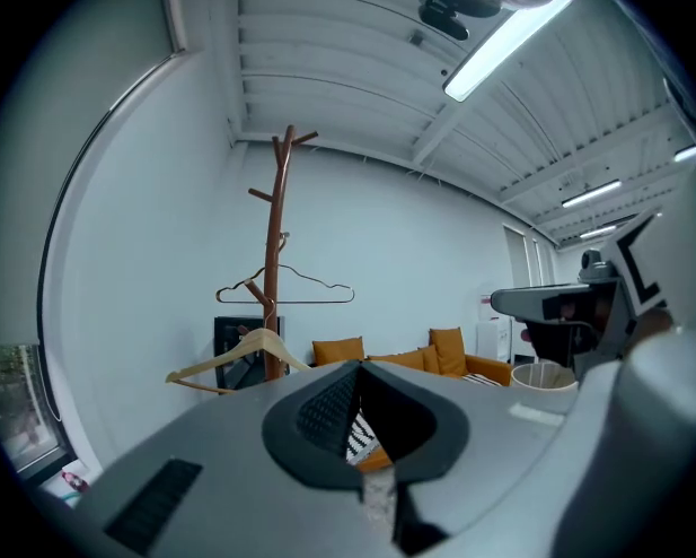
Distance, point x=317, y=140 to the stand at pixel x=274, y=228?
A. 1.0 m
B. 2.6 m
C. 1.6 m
C. 1.6 m

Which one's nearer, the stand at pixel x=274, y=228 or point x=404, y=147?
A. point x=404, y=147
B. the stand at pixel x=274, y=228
B. the stand at pixel x=274, y=228

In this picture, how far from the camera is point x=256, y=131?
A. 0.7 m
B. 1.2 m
B. 1.2 m

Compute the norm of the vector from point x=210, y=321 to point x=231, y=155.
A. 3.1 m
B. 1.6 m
B. 1.6 m

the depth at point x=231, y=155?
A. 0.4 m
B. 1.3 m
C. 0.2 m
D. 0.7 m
B. 1.3 m

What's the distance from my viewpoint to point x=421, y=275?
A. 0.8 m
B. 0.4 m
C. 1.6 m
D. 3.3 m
C. 1.6 m

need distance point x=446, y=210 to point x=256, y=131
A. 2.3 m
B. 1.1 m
A. 2.3 m

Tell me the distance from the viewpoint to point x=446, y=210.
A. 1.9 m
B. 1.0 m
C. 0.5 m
A. 1.9 m

